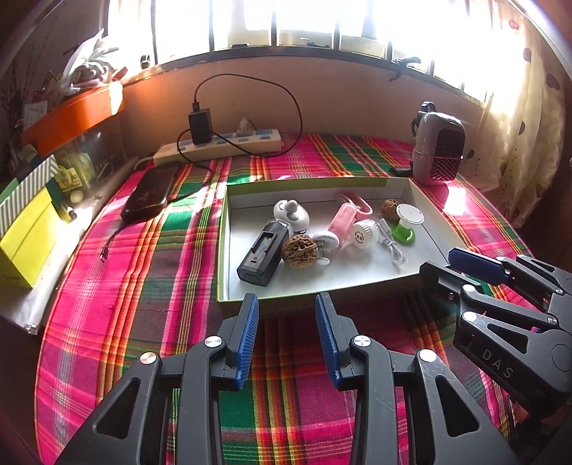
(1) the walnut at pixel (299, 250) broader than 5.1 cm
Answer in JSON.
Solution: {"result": false}
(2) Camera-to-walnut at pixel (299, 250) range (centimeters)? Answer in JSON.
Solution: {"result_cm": 18.3}
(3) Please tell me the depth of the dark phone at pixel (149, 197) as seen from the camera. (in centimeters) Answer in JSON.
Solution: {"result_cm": 26.8}
